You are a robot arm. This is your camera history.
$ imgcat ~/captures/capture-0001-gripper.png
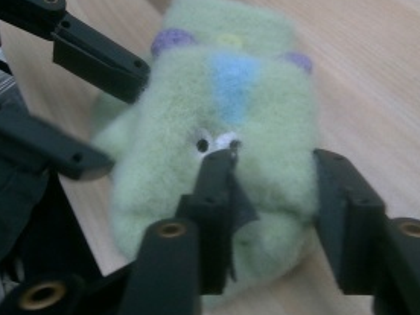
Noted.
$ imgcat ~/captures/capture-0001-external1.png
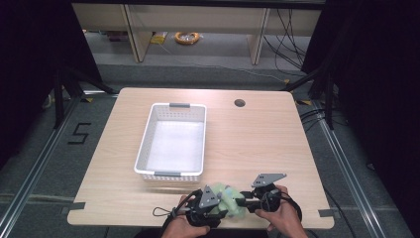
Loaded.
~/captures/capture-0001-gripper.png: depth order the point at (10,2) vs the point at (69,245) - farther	point at (69,245)
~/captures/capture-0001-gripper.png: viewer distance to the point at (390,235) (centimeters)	6.5
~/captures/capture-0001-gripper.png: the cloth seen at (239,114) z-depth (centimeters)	11.7
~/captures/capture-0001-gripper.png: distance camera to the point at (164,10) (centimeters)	20.8
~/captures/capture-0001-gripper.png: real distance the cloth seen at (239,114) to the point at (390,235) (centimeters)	6.6
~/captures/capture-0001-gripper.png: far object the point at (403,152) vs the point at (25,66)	point at (25,66)
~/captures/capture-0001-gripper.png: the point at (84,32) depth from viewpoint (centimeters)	13.2
